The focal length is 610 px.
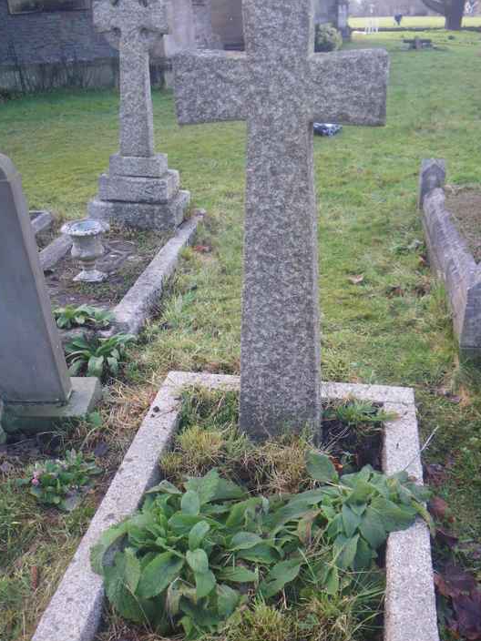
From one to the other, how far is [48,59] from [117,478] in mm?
13266

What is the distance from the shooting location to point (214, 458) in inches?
104

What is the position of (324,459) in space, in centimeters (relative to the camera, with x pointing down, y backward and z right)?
(55, -243, 34)

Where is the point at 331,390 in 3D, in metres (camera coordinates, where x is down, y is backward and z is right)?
(0.34, -2.97, 0.44)

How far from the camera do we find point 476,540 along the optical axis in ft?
8.15

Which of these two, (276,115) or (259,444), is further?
(259,444)

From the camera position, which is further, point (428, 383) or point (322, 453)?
point (428, 383)

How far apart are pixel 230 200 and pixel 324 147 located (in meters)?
2.87

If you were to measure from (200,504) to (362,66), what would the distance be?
1.70m

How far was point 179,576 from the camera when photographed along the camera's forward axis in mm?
2001

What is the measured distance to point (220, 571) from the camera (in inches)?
81.3

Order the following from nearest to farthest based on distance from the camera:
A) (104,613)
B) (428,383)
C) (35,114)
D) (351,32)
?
(104,613) → (428,383) → (35,114) → (351,32)

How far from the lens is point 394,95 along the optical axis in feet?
42.8

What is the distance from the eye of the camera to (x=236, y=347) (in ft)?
12.2

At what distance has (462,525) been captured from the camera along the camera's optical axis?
8.40 ft

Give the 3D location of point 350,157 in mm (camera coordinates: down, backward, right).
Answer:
(-2290, -8620, 1548)

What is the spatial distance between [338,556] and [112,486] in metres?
0.93

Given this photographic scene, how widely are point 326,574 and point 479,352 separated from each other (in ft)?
6.55

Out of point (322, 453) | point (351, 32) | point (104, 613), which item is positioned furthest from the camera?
point (351, 32)

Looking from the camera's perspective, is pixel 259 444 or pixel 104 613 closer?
pixel 104 613

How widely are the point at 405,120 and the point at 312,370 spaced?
30.5 ft

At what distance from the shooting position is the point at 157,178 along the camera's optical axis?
582cm

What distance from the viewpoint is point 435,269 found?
4818mm
